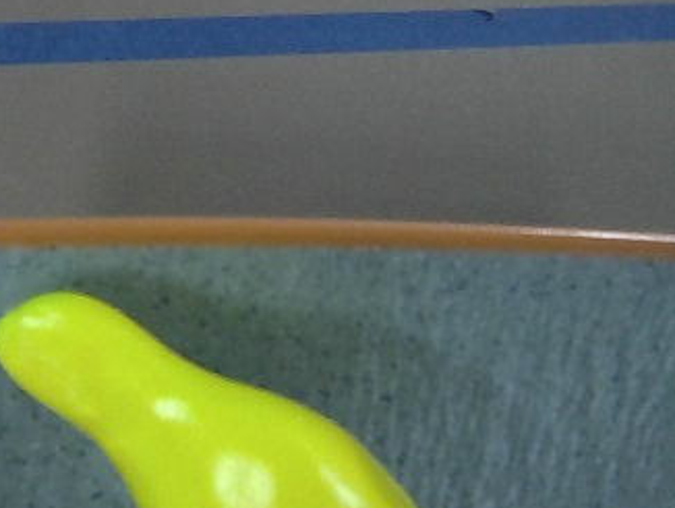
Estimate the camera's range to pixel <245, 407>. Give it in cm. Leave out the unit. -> 13.3
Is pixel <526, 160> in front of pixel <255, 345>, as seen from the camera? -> No
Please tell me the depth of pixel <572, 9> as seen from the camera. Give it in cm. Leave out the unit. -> 23.9
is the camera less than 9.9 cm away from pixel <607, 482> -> No
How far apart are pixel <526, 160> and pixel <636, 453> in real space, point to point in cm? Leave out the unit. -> 8.2
